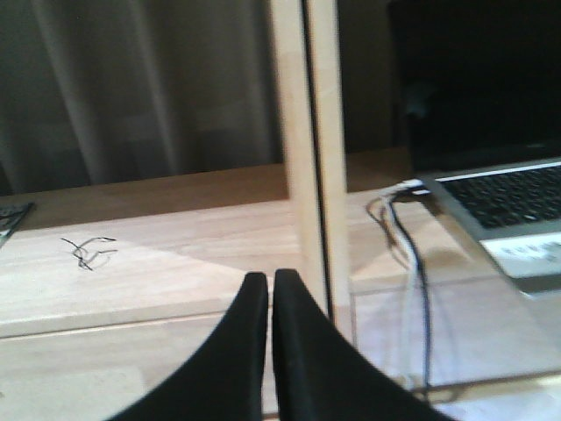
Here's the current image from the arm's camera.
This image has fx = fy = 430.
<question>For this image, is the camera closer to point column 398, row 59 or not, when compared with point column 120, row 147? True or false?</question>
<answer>true</answer>
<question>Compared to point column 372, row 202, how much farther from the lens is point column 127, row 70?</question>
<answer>6.0in</answer>
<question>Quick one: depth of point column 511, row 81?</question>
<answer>21.4in</answer>
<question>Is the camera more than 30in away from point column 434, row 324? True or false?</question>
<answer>false</answer>
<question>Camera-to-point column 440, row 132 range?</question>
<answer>21.5in</answer>
